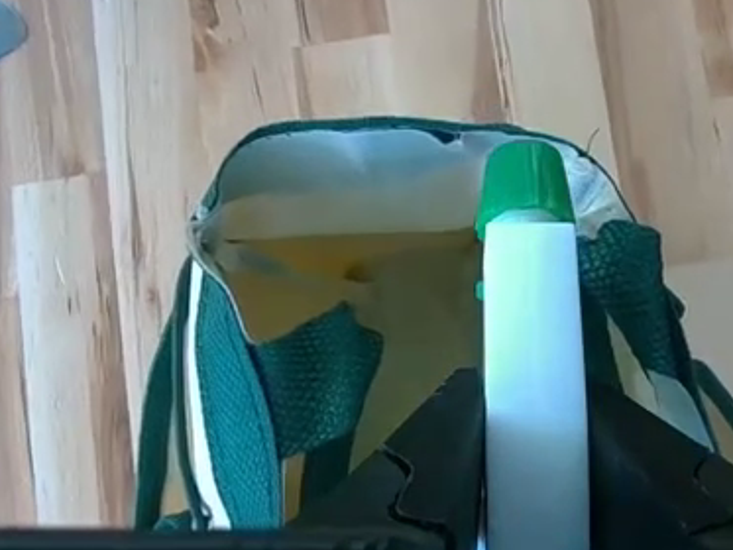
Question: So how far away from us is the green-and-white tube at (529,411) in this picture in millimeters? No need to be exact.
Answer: 86 mm.

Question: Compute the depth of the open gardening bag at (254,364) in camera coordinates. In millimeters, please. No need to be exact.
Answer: 138 mm.

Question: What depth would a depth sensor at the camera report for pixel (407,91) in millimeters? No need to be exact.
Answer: 279 mm.

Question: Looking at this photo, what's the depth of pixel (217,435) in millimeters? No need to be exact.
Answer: 145 mm.

